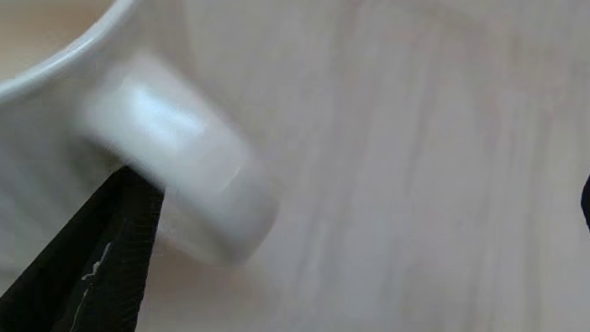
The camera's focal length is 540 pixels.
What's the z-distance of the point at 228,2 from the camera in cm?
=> About 20.1 centimeters.
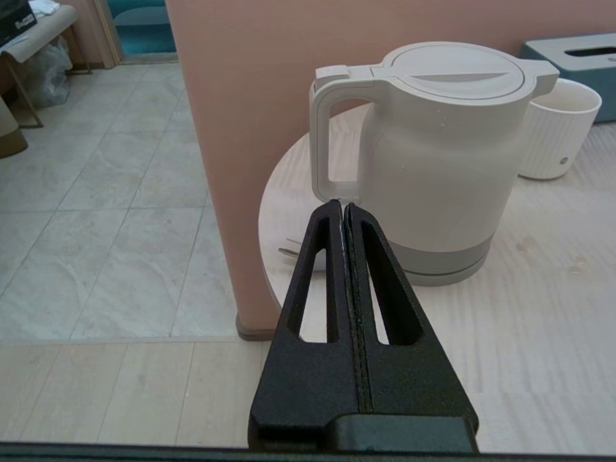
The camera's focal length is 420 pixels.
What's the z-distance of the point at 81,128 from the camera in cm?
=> About 206.1 centimeters.
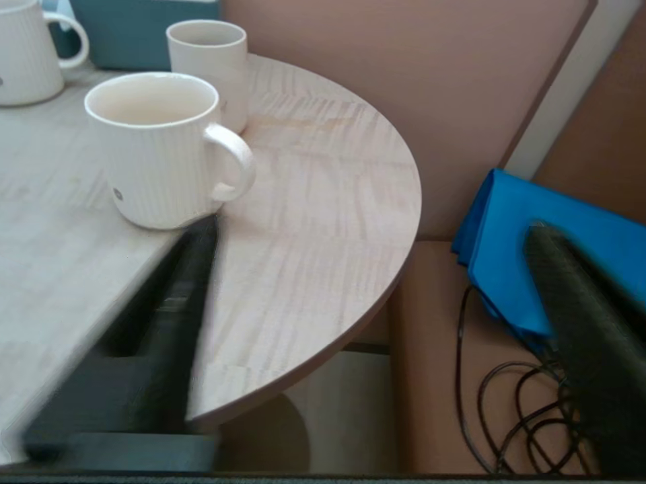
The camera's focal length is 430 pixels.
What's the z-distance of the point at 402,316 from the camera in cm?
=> About 67.3 centimeters.
